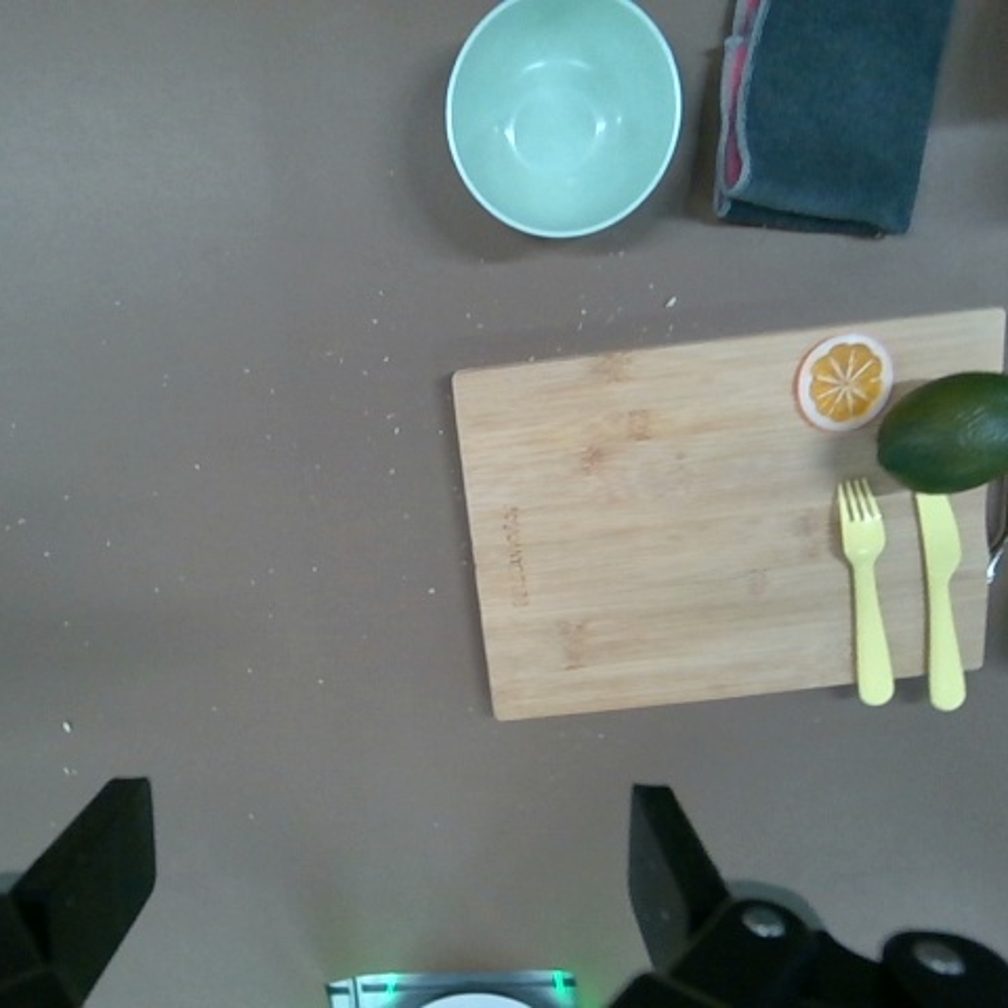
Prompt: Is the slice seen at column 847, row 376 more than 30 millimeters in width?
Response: yes

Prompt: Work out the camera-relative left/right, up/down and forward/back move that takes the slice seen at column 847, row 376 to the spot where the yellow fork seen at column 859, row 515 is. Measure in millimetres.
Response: right 17 millimeters, then down 83 millimeters, then forward 19 millimeters

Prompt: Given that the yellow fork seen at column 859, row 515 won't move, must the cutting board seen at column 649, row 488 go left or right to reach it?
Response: right

